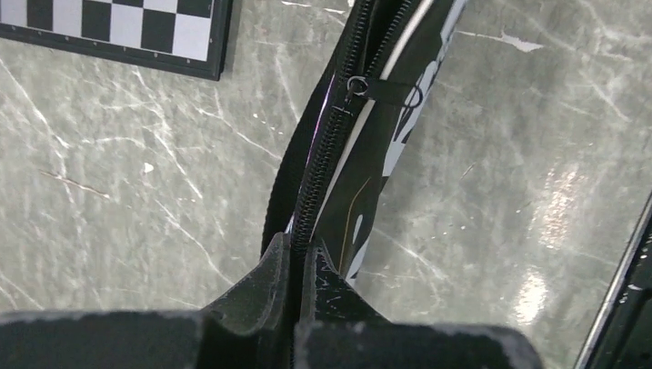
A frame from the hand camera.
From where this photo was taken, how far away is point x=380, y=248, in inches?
13.8in

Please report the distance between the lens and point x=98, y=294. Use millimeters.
456mm

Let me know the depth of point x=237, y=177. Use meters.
0.381m

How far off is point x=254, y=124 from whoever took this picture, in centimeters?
36.8cm

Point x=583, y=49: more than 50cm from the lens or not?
nope

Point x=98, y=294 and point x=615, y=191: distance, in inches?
20.8in

